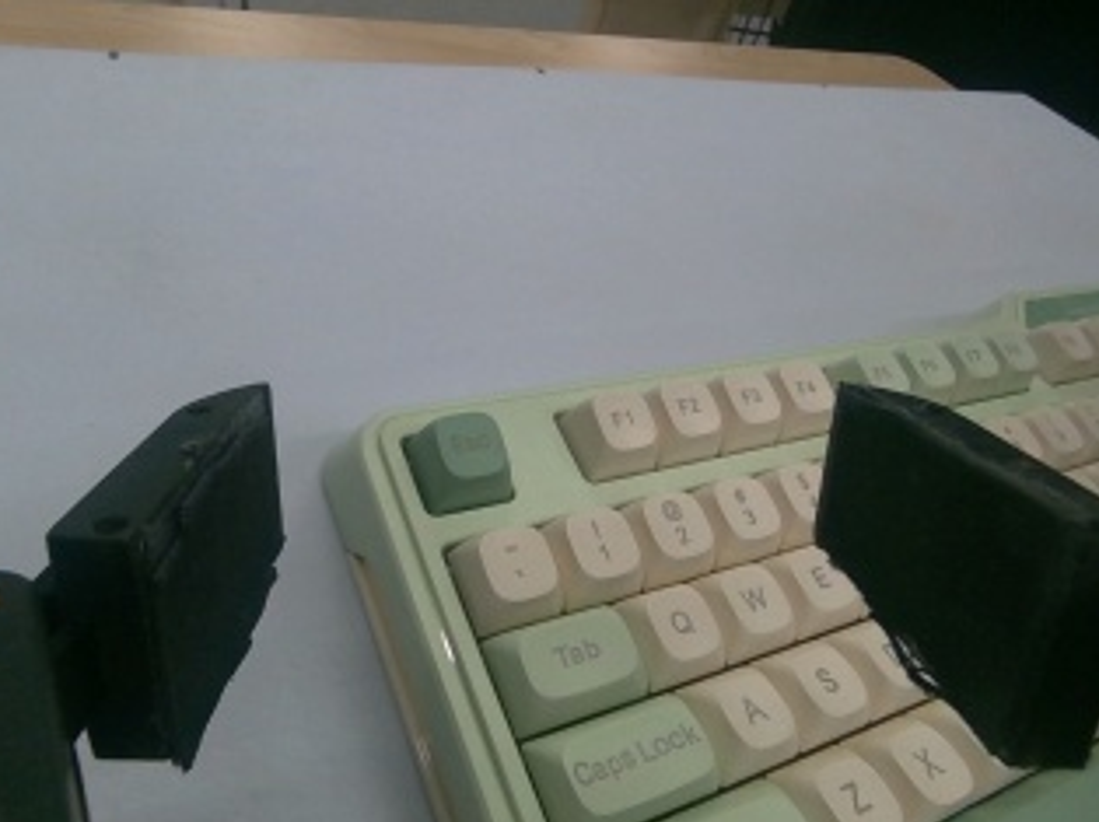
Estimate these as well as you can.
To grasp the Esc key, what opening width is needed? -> 19mm
